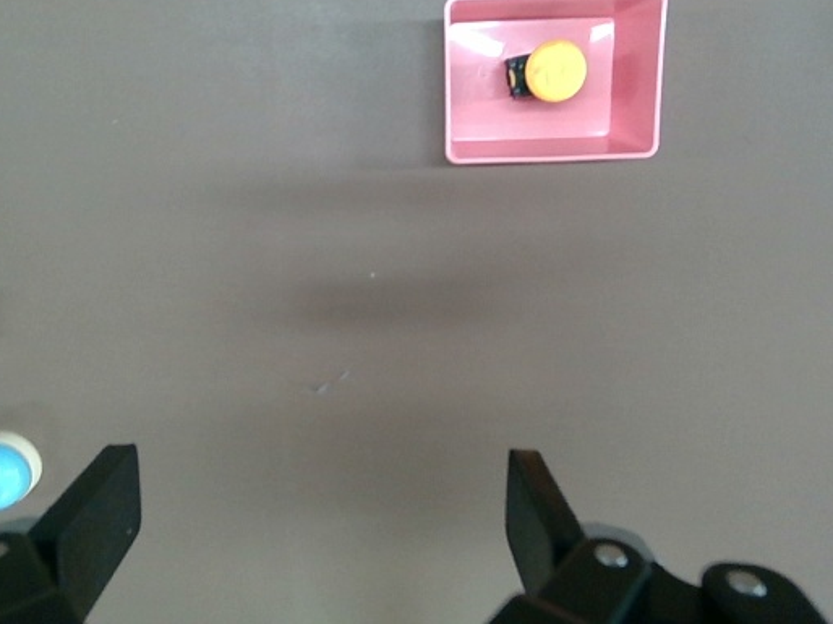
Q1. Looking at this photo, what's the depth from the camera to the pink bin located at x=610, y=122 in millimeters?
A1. 486 millimeters

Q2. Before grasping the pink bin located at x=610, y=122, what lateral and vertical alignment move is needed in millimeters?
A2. 200 millimeters right / 111 millimeters up

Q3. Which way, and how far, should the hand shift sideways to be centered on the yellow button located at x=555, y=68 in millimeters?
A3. 131 millimeters right

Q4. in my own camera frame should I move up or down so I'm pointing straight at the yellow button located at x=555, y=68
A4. up

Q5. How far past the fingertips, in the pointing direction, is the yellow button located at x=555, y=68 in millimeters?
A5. 253 millimeters

